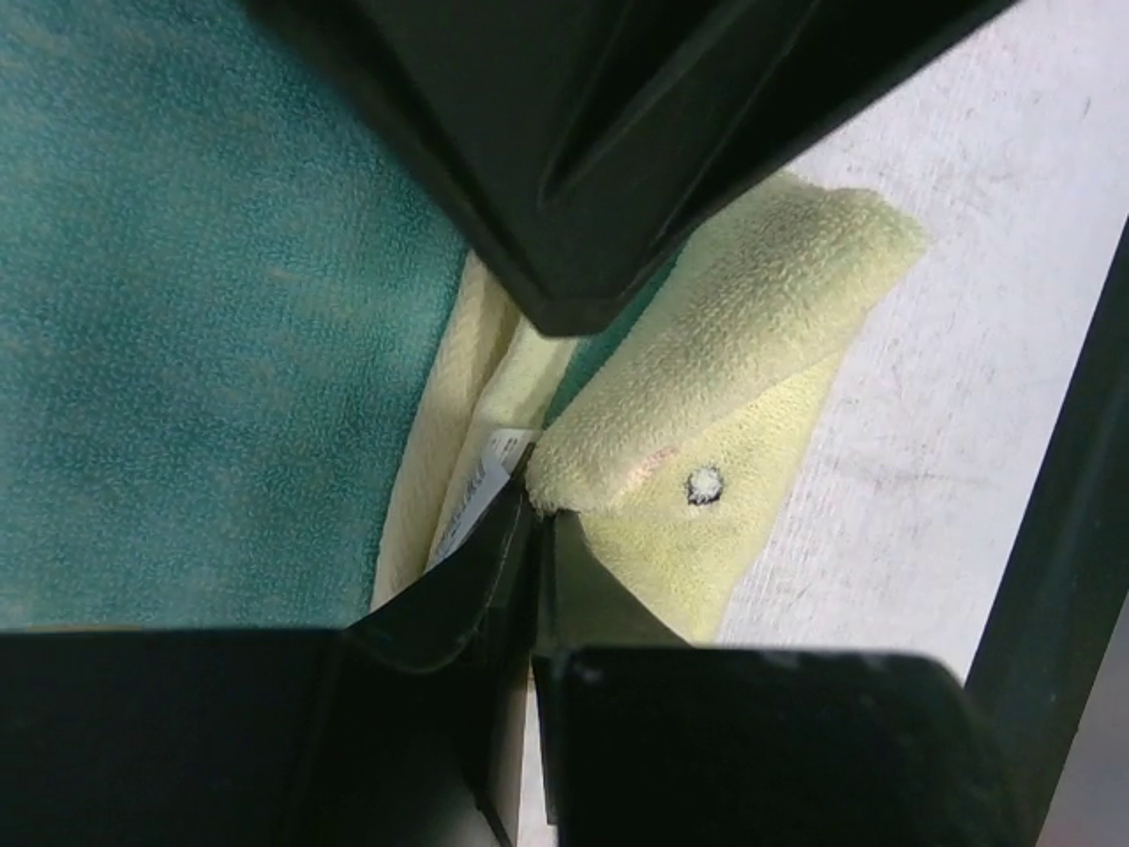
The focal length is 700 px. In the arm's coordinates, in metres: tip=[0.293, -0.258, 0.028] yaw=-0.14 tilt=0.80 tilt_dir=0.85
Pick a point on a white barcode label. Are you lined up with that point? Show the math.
White barcode label: pixel (503, 450)
Going straight down, the gripper lands at: (518, 497)
Offset right in the picture ~ -0.012 m
Offset up in the picture ~ 0.018 m
Picture right, in the arm's axes = (cos(yaw), sin(yaw)) = (cos(-0.14), sin(-0.14)) = (0.990, -0.140)
Picture up, in the arm's axes = (-sin(yaw), cos(yaw)) = (0.140, 0.990)
Move = offset right * picture right + offset up * picture up = -0.012 * (0.990, -0.140) + 0.018 * (0.140, 0.990) = (-0.009, 0.019) m
New position = tip + move = (0.293, -0.258) + (-0.009, 0.019) = (0.284, -0.239) m
Distance to move = sqrt((-0.009)**2 + 0.019**2) = 0.021 m
Lined up (within 0.02 m)? 0.021 >= 0.02, so no
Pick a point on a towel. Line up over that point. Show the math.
Towel: pixel (676, 450)
Going straight down, the gripper lands at: (518, 497)
Offset right in the picture ~ 0.021 m
Offset up in the picture ~ 0.016 m
Picture right, in the arm's axes = (cos(yaw), sin(yaw)) = (cos(-0.14), sin(-0.14)) = (0.990, -0.140)
Picture up, in the arm's axes = (-sin(yaw), cos(yaw)) = (0.140, 0.990)
Move = offset right * picture right + offset up * picture up = 0.021 * (0.990, -0.140) + 0.016 * (0.140, 0.990) = (0.023, 0.013) m
New position = tip + move = (0.293, -0.258) + (0.023, 0.013) = (0.316, -0.245) m
Distance to move = sqrt(0.023**2 + 0.013**2) = 0.026 m
Lined up before moving (within 0.02 m)? 0.026 >= 0.02, so no
